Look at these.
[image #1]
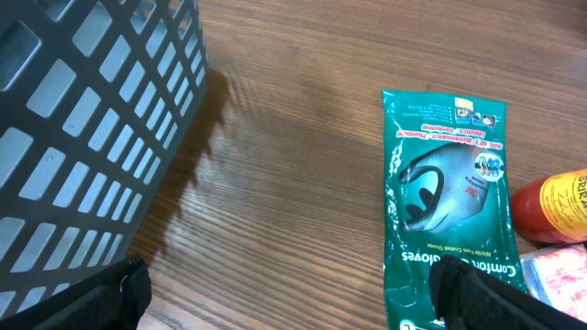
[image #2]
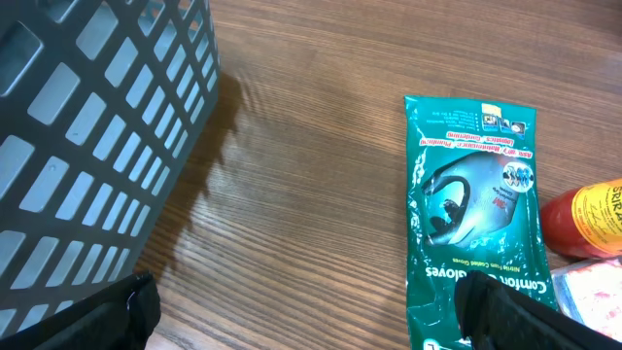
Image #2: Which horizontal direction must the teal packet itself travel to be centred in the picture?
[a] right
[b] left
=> b
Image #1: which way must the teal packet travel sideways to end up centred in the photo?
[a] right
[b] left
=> b
